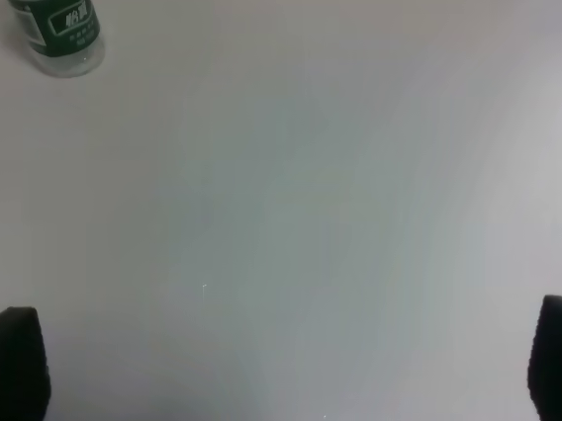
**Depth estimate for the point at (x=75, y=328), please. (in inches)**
13.5 inches

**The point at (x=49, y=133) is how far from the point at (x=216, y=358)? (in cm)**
21.1 centimeters

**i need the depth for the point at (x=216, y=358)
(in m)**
0.334 meters

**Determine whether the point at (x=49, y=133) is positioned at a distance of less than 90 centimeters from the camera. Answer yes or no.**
Yes

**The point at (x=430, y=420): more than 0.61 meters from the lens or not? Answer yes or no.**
No

